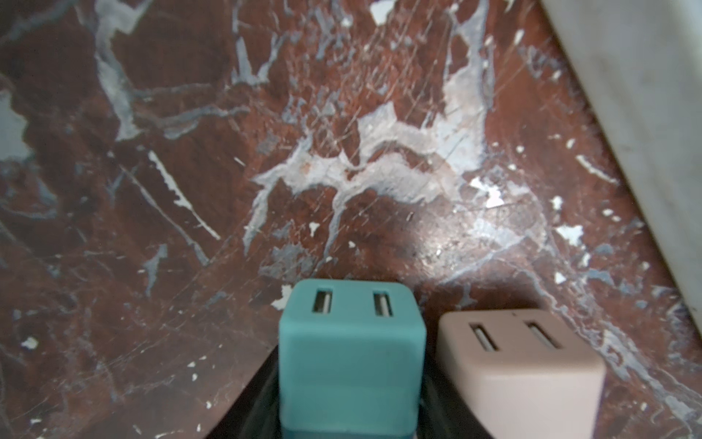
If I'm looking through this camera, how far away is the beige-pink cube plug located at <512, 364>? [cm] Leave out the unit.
6.7
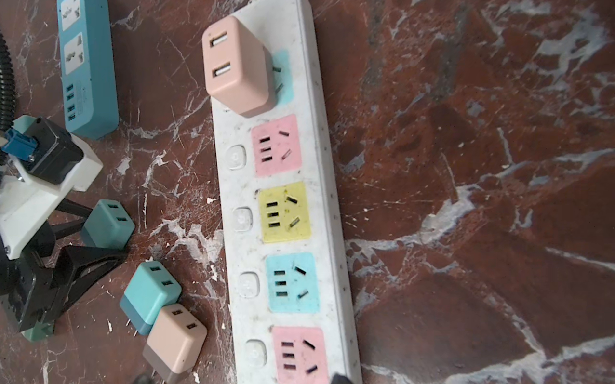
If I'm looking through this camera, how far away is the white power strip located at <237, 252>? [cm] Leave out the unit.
22.2
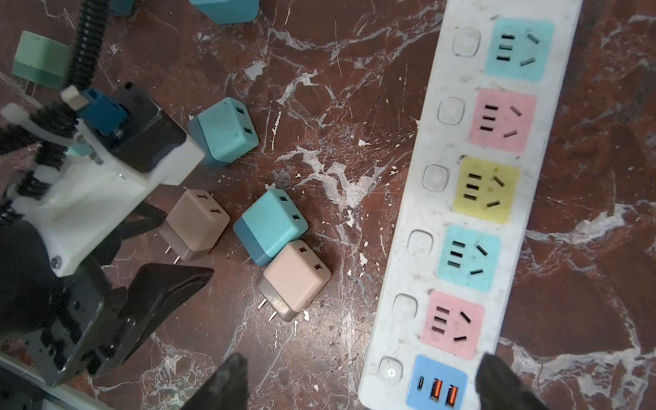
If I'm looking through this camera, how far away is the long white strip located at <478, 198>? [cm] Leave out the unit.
19.2
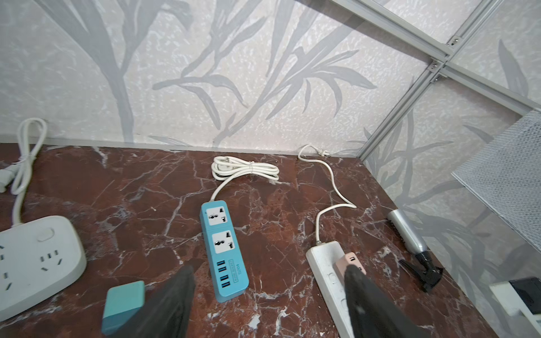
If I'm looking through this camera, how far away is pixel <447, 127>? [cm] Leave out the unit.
57.2
